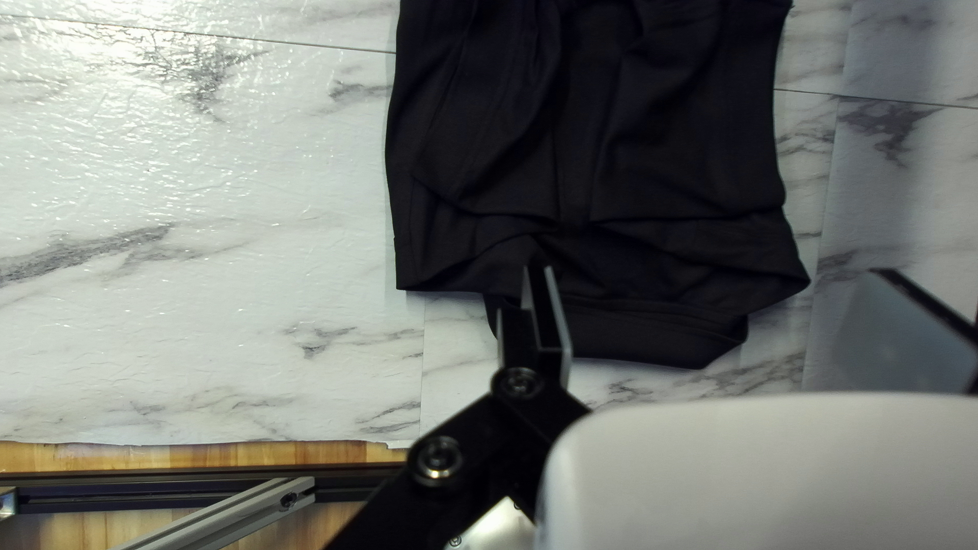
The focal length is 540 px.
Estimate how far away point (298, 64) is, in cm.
35.1
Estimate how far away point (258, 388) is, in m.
0.375
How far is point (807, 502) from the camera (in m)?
0.065
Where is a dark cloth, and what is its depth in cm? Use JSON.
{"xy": [582, 159], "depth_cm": 37.4}
